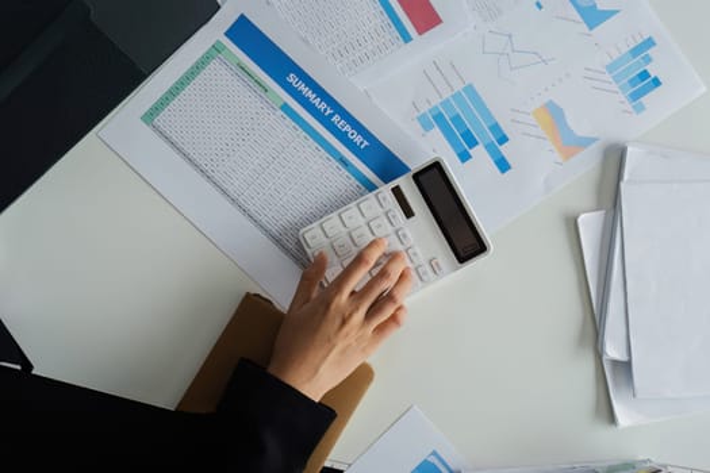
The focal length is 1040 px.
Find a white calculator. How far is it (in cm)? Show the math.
Location: (405, 226)
Edge pixels: (299, 237), (476, 219)
Span in the image = √((476 − 299)² + (237 − 219)²) = 178 px
True span ≈ 17.8 cm
Distance = focal length × true span / span in the image = 1040 × 17.8 / 178 = 104.0 cm
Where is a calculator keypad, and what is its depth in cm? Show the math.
Location: (363, 233)
Edge pixels: (307, 229), (438, 260)
Span in the image = √((438 − 307)² + (260 − 229)²) = 135 px
True span ≈ 13.5 cm
Distance = focal length × true span / span in the image = 1040 × 13.5 / 135 = 104.0 cm
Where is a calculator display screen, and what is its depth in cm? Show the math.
Location: (449, 212)
Edge pixels: (425, 168), (474, 257)
Span in the image = √((474 − 425)² + (257 − 168)²) = 102 px
True span ≈ 10.2 cm
Distance = focal length × true span / span in the image = 1040 × 10.2 / 102 = 104.0 cm
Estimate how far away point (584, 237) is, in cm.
107.1
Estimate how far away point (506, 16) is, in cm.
107.8
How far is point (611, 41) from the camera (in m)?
1.079
